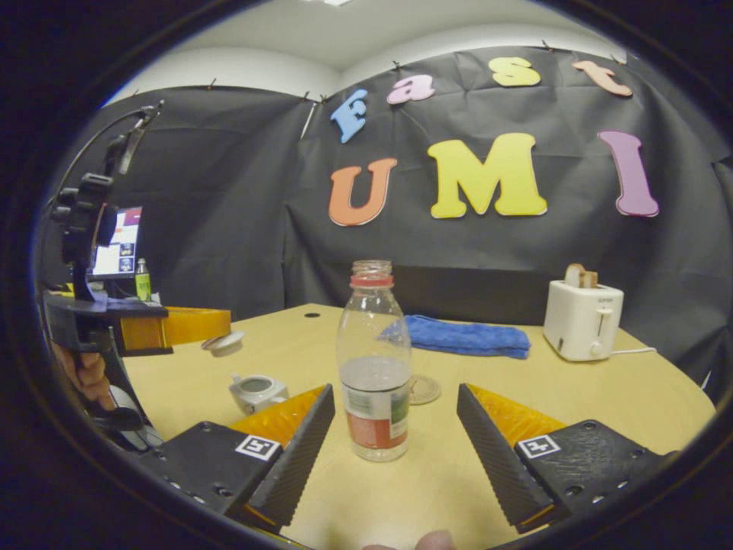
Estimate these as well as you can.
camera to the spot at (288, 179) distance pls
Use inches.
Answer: Approximately 51 inches.
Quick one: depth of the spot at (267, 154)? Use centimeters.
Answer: Approximately 122 centimeters.
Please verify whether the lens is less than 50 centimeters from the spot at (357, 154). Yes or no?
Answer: No.
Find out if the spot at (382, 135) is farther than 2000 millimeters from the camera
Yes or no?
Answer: No.
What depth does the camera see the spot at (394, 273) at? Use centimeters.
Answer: Approximately 86 centimeters.
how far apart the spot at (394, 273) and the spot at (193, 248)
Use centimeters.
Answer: Approximately 99 centimeters.
